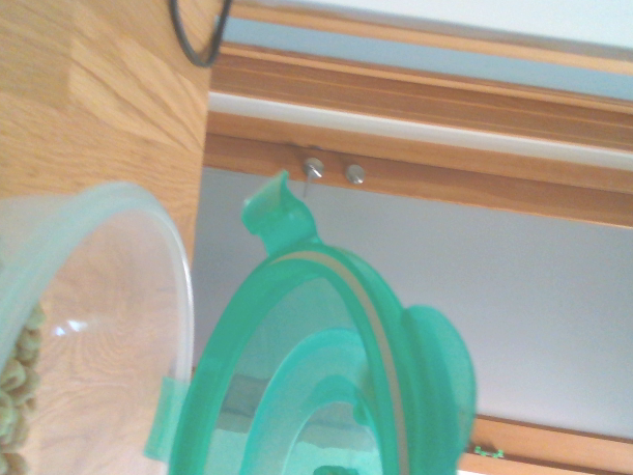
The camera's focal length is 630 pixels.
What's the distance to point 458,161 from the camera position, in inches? It's 79.1 in away.
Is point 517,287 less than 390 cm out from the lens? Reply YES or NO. YES
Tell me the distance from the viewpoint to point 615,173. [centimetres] Estimated at 200.3 cm.
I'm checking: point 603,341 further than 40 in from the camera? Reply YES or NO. YES
